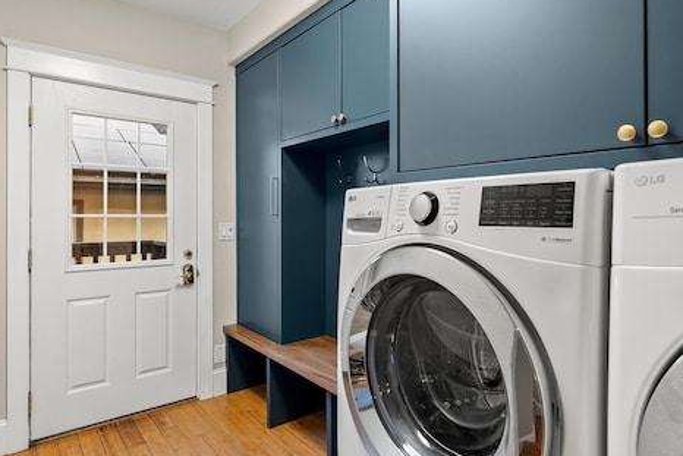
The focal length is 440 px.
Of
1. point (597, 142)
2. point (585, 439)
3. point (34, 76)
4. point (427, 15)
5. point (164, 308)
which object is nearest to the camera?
point (585, 439)

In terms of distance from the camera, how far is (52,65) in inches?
88.5

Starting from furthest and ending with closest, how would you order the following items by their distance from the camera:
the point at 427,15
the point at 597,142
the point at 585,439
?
the point at 427,15
the point at 597,142
the point at 585,439

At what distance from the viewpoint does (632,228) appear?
2.21ft

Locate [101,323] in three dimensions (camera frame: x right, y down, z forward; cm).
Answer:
(-133, 52, 246)

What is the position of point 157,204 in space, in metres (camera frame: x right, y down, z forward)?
(-1.10, -0.14, 2.61)

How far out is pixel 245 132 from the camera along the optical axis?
2.79 metres

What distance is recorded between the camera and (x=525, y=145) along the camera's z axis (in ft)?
3.45

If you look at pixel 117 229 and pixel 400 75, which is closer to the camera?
pixel 400 75

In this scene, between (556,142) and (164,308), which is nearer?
(556,142)

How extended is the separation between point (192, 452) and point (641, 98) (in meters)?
2.31

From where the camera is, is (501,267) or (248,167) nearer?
(501,267)

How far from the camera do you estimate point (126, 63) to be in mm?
2474

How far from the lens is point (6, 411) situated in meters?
2.20

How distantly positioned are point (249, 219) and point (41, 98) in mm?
1261

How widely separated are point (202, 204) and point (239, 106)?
693 millimetres

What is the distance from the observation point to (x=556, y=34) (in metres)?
0.99

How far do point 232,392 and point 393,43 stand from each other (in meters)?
2.41

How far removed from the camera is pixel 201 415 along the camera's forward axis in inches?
102

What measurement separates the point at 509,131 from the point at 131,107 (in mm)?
2207

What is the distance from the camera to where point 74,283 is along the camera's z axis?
93.4 inches

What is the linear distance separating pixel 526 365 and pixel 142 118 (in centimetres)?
246

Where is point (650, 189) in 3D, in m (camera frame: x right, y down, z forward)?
(0.47, -0.06, 0.66)
